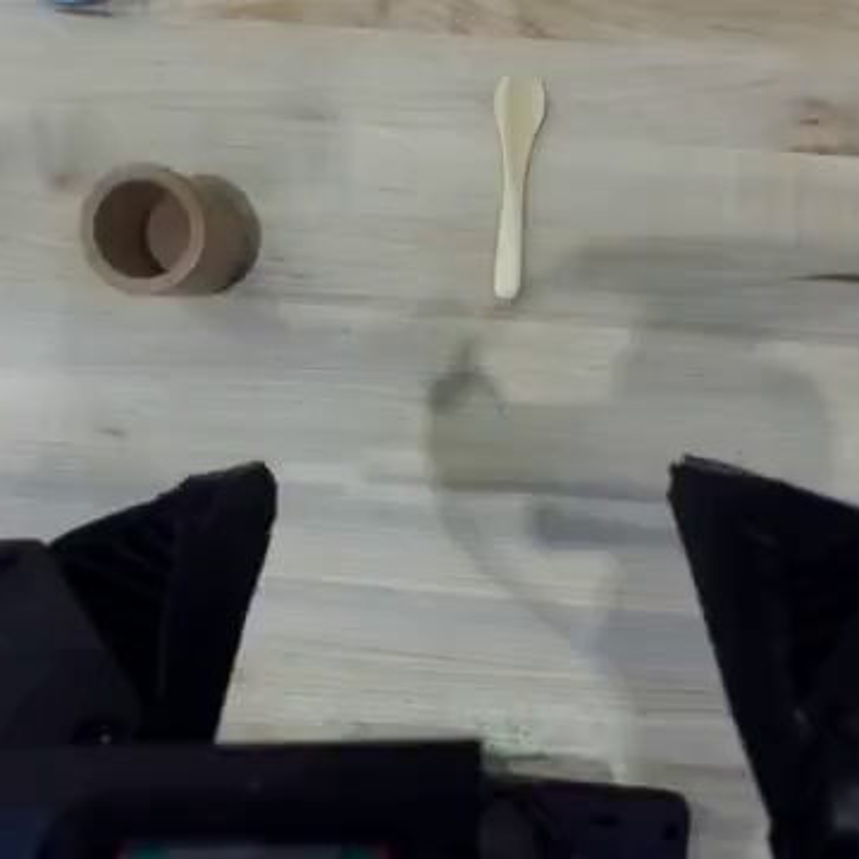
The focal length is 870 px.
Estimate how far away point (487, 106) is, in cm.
43.0
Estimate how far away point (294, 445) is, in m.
0.455
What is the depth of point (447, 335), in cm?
44.4
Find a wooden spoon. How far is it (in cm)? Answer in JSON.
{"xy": [521, 94], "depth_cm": 42.6}
